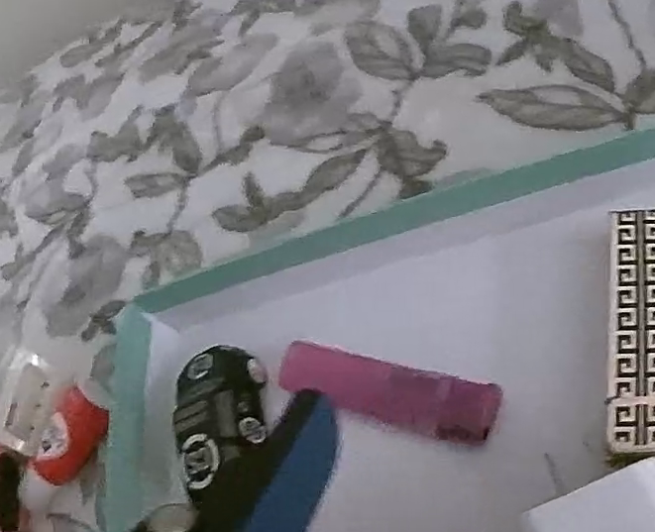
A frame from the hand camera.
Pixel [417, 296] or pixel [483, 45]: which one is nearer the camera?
Pixel [417, 296] is closer.
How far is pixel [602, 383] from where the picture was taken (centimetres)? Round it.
Roughly 17 cm from the viewpoint.
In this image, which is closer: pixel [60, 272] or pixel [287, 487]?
Pixel [287, 487], I think.
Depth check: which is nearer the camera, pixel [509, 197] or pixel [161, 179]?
Pixel [509, 197] is nearer the lens.
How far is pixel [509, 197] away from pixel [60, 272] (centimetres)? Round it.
28 cm
